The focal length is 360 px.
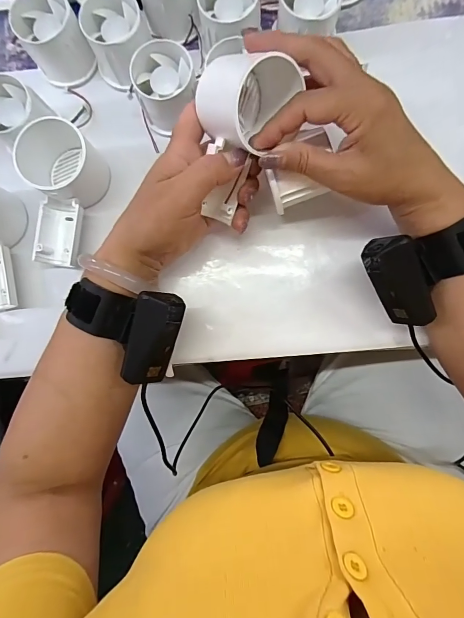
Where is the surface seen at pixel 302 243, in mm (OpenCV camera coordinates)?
(64, -59, 324)

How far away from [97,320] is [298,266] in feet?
0.58

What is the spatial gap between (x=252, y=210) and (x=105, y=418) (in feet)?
0.72

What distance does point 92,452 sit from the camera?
0.945 ft

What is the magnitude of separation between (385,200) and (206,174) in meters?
0.12

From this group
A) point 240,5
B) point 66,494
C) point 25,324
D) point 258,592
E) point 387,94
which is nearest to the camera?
point 258,592

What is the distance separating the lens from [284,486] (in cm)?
24.4

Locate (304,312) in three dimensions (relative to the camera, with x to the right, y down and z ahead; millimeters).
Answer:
(65, 3, 324)

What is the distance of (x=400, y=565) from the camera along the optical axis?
18.9cm

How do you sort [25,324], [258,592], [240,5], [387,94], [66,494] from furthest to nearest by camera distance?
[25,324]
[240,5]
[66,494]
[387,94]
[258,592]

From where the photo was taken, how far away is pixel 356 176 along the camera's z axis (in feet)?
0.78

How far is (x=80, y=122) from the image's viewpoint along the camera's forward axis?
334mm

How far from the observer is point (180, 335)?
0.31m

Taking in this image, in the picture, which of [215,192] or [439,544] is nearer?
[439,544]

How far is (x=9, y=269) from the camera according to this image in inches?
12.48

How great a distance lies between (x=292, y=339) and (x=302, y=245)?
8.6cm

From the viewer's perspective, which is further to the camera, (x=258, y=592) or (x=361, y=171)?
(x=361, y=171)

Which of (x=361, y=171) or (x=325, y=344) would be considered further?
(x=325, y=344)

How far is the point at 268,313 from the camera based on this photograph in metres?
0.32

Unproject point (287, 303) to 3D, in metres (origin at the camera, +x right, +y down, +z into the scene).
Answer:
(0.050, -0.005, 0.324)

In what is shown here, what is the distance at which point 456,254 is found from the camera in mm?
248

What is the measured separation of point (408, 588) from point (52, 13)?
1.573 ft

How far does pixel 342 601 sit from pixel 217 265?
0.24m
